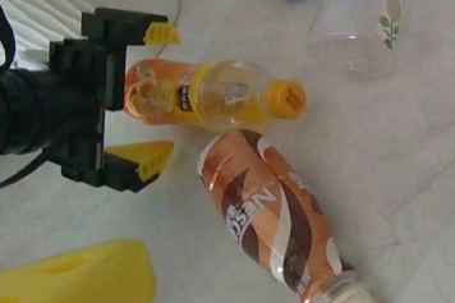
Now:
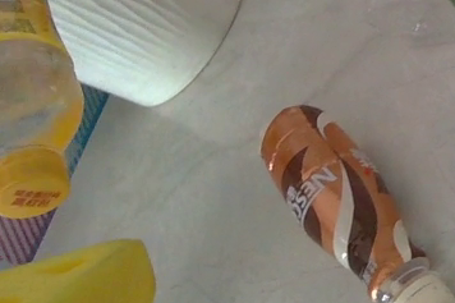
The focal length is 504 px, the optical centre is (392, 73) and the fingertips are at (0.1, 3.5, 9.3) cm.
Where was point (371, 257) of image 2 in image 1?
[305, 271]
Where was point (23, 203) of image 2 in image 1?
out of view
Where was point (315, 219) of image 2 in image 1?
[253, 236]
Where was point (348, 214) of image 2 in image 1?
[285, 231]
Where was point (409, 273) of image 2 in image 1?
[338, 285]
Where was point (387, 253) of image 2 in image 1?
[320, 267]
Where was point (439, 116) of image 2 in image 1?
[369, 145]
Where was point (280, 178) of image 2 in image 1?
[220, 197]
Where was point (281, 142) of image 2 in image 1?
[223, 164]
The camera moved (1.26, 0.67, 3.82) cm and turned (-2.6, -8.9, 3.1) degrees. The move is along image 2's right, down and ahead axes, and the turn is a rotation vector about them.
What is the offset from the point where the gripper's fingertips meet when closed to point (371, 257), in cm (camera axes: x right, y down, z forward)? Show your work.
Same point in image 1: (305, 271)
Lens distortion: small
Corrected for the turn = (305, 271) rotated by (2.6, 8.9, -3.1) degrees = (395, 245)
Parallax in x = 395 - 371 = 24 px
Pixels from centre = 395 - 392 = 3 px
Depth = (focal length * move right - pixels from centre * move ahead) / parallax = (504 * 1.26 - 3 * 3.82) / 24 = (635.04 - 11.46) / 24 = 623.58 / 24 = 26.0 cm
Right of the camera = (x - centre x) * depth / focal length = (371 - 392) * 26.0 / 504 = -1.1 cm
Down from the camera = (y - centre y) * depth / focal length = (257 - 73) * 26.0 / 504 = 9.5 cm
Offset = (right, down, depth) - fingertips = (-1.1, 9.5, 26.0) - (0.1, 3.5, 9.3) = (-1.2, 6.0, 16.7) cm
Would the fingertips close on that exact spot? no
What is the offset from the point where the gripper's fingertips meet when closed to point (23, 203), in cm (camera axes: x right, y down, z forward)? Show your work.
Same point in image 1: out of view, so can't triangulate
Depth: about 22.1 cm
Right of the camera: about -16.4 cm
Down from the camera: about 5.8 cm
Offset = (right, down, depth) - fingertips = (-16.4, 5.8, 22.1) - (0.1, 3.5, 9.3) = (-16.5, 2.3, 12.8) cm
Would the fingertips close on that exact spot? no
